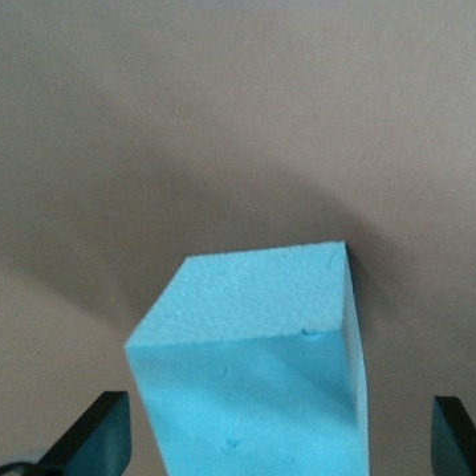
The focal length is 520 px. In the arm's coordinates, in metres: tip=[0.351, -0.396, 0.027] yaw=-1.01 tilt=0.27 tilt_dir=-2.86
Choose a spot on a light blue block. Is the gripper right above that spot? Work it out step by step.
Light blue block: pixel (247, 354)
Spot straight below the gripper: (282, 421)
Offset right in the picture ≈ -0.003 m
Offset up in the picture ≈ 0.040 m
Picture right, in the arm's axes = (cos(yaw), sin(yaw)) = (cos(-1.01), sin(-1.01)) = (0.532, -0.847)
Picture up, in the arm's axes = (-sin(yaw), cos(yaw)) = (0.847, 0.532)
Move = offset right · picture right + offset up · picture up = -0.003 · (0.532, -0.847) + 0.040 · (0.847, 0.532) = (0.032, 0.024) m
New position = tip + move = (0.351, -0.396) + (0.032, 0.024) = (0.383, -0.372) m
Length of the move = √(0.032² + 0.024²) = 0.040 m
Lined up (within 0.02 m)? 0.040 ≥ 0.02, so no
